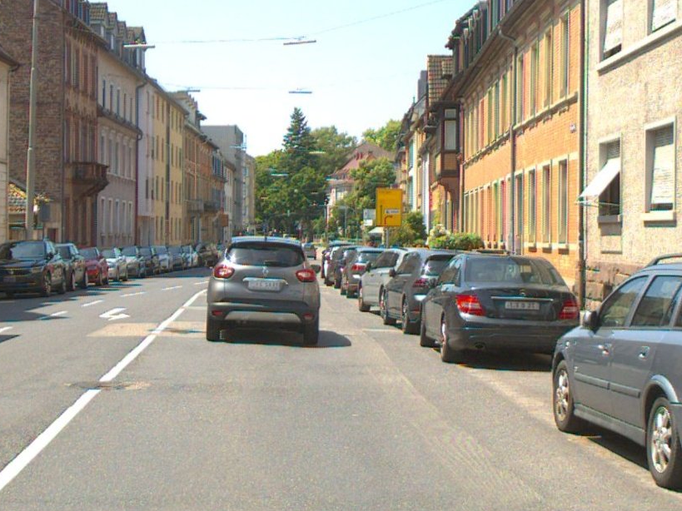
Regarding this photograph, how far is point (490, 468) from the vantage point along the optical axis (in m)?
9.47

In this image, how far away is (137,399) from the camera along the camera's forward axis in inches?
504

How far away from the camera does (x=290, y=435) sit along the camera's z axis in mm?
10535

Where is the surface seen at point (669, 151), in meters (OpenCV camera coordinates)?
(5.67, -1.72, 23.60)

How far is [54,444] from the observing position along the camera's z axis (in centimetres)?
985

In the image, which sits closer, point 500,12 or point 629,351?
point 629,351

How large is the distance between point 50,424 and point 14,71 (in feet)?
178

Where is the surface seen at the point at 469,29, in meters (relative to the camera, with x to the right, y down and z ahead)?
(5.28, -8.92, 55.84)

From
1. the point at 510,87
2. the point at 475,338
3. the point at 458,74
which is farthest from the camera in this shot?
the point at 458,74

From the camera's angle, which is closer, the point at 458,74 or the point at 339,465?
the point at 339,465

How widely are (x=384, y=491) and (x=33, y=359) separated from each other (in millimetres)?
9262

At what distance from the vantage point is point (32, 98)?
182 ft

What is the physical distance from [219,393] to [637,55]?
14.5m

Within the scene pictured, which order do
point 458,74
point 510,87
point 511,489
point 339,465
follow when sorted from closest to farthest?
point 511,489 → point 339,465 → point 510,87 → point 458,74

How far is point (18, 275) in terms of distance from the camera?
37517 mm

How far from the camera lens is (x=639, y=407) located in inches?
375

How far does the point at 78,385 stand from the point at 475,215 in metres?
41.9

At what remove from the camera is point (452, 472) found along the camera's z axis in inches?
365

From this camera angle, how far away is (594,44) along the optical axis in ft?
93.8

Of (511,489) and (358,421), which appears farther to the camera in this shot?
(358,421)

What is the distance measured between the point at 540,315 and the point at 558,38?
1668 cm

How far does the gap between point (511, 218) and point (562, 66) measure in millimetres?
8285

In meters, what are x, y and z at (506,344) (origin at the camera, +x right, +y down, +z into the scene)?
(2.17, 1.12, 17.85)
